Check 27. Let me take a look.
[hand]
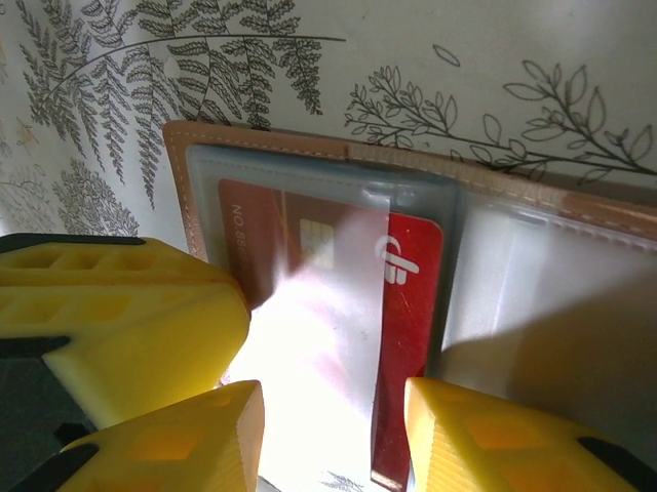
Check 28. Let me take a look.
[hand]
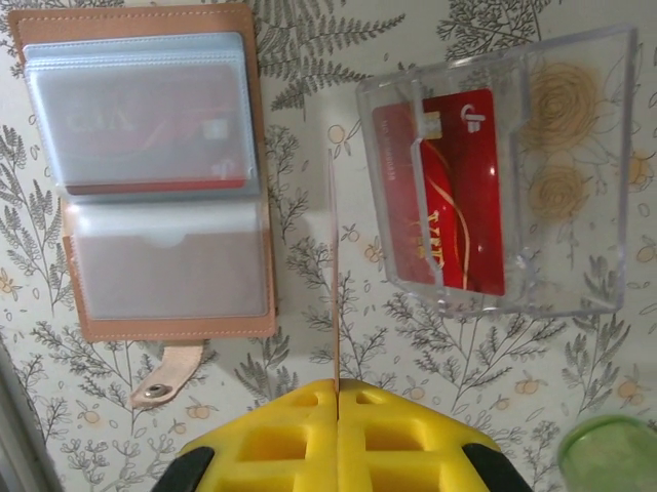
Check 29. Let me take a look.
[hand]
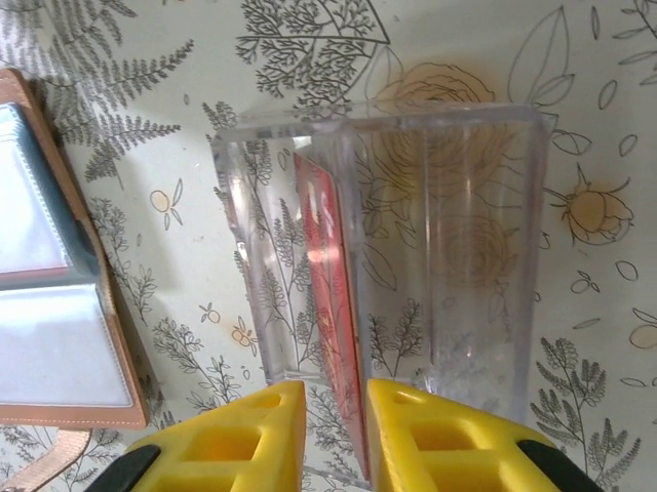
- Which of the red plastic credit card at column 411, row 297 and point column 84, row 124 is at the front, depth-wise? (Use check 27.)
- The red plastic credit card at column 411, row 297.
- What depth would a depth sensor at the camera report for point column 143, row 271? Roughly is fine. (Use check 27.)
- 4 inches.
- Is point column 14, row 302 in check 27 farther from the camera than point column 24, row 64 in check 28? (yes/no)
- No.
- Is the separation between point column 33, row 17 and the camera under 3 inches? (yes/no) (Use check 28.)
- No.
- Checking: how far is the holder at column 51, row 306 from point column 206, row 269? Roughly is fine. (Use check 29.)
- 3 inches.
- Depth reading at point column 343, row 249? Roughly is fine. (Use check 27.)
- 4 inches.
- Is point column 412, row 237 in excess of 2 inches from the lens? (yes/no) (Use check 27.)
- Yes.
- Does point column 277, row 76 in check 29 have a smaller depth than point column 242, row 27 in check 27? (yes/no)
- No.
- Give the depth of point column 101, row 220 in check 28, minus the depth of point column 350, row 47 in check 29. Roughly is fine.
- 3 inches.
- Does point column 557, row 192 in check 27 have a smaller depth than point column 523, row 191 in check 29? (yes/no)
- Yes.
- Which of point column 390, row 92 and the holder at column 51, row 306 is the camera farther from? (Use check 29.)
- The holder at column 51, row 306.
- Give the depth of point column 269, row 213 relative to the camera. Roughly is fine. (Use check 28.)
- 8 inches.
